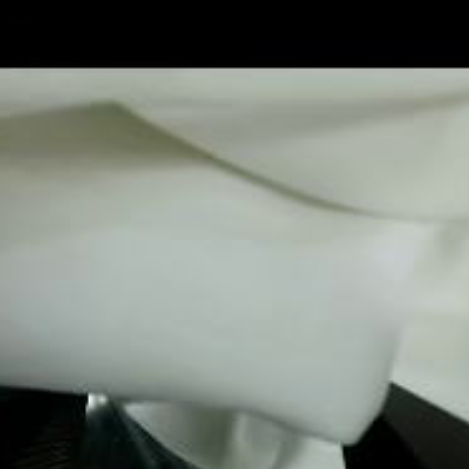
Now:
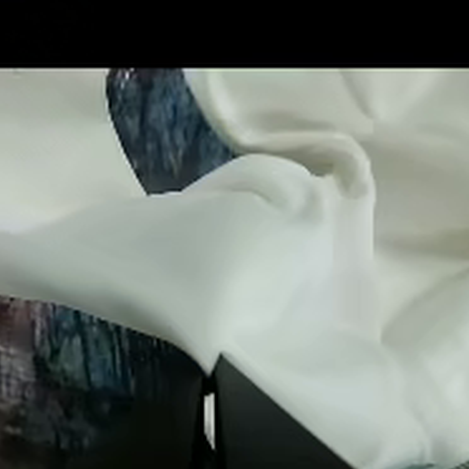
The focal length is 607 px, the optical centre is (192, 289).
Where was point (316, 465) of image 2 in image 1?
on the gripper
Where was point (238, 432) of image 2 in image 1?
on the gripper
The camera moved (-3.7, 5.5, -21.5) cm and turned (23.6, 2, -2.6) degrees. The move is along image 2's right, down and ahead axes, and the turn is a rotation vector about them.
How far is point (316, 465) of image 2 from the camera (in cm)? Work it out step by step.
In image 1: it moves with the camera, so can't triangulate
Depth by eye ≈ 11.5 cm
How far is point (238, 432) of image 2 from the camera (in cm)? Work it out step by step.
In image 1: it moves with the camera, so can't triangulate
Depth by eye ≈ 13.4 cm
